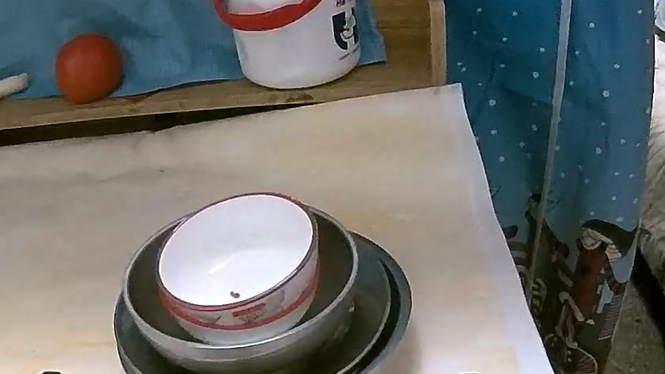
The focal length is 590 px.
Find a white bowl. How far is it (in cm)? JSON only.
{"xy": [237, 271], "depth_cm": 28.0}
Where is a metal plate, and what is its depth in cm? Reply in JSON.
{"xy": [365, 371], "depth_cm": 26.1}
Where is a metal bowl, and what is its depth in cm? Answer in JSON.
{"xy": [273, 356], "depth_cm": 25.7}
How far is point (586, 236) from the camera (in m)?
0.538
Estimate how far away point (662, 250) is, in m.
1.056
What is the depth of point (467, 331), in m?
0.300
